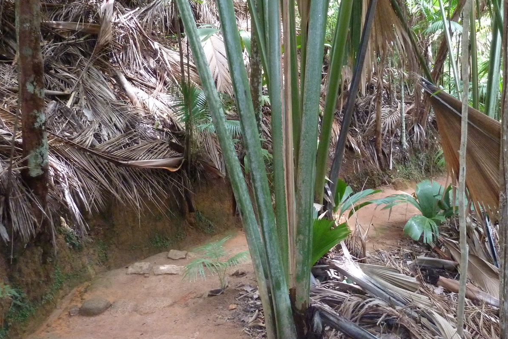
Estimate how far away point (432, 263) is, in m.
3.291
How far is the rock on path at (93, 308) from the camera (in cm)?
259.2
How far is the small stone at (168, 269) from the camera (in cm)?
311.9
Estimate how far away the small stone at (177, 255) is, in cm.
338.9
